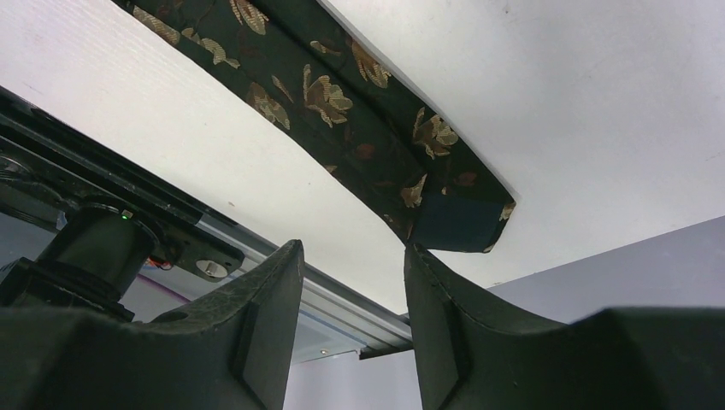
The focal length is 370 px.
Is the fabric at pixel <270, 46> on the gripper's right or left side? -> Left.
